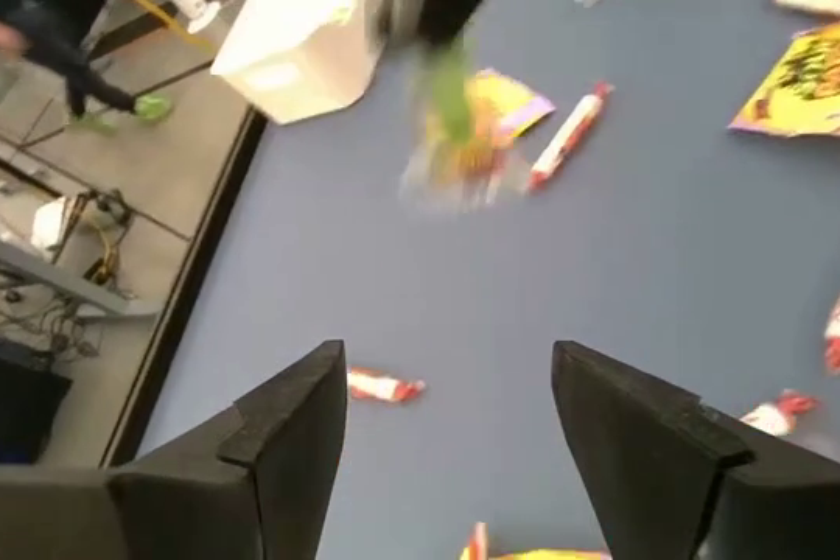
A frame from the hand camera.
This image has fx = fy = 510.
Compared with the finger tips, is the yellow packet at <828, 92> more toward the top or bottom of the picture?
top

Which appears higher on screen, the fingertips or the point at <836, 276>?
the point at <836, 276>

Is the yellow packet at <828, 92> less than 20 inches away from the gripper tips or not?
yes

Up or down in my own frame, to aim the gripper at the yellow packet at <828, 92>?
up

